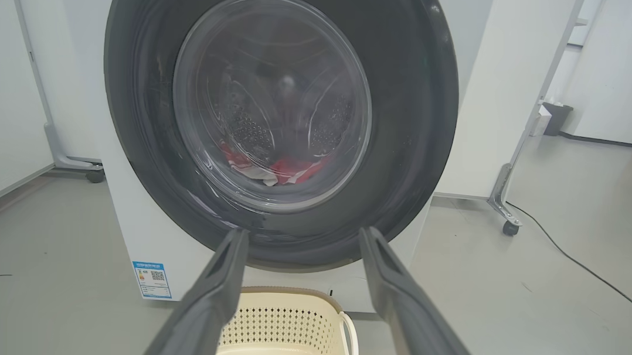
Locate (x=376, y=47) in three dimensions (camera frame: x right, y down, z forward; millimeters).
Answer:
(76, -163, 370)

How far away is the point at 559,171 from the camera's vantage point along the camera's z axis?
1736 millimetres

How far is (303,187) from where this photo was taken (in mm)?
489

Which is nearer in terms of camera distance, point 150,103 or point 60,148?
point 150,103

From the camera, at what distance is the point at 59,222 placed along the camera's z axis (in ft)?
2.615

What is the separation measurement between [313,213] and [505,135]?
91.0 cm

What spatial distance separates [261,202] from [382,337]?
0.386 meters

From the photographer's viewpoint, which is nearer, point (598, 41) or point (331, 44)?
point (331, 44)

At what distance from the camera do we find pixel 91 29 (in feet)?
1.193

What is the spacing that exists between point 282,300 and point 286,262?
5.11 inches

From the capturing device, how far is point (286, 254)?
16.36 inches

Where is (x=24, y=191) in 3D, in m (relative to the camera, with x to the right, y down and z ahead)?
(-1.033, 0.047, 0.922)

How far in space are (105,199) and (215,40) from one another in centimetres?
83.0

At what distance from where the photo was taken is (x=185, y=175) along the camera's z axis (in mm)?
440

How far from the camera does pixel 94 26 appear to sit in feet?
1.188

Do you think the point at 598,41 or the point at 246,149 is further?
the point at 598,41

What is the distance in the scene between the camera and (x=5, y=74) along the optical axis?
0.753 m

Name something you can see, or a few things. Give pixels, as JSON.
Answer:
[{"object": "glass", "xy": [274, 98]}]
